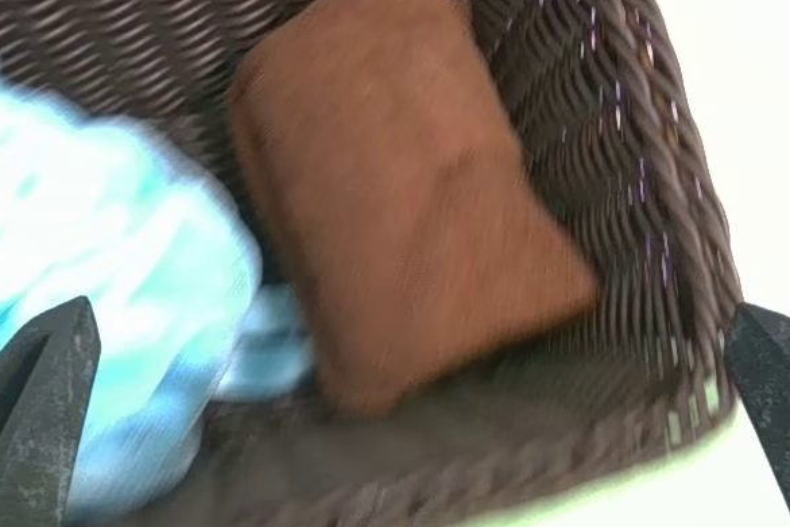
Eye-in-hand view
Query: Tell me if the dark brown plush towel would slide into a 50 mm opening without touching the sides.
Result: No.
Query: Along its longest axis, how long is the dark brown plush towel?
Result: About 131 mm.
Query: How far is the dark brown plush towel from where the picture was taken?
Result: About 276 mm.
